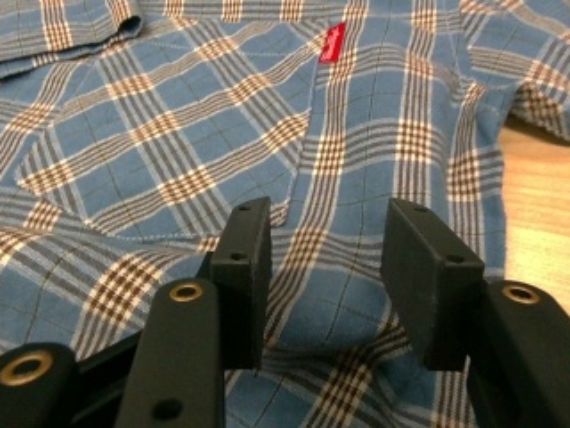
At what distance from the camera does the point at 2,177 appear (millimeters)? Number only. 167
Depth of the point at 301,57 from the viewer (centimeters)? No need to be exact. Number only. 19
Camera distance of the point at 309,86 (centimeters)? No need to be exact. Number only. 18
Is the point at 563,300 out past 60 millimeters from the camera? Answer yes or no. yes
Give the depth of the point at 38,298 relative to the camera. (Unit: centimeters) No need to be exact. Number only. 10
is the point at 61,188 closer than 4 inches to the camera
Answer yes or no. no
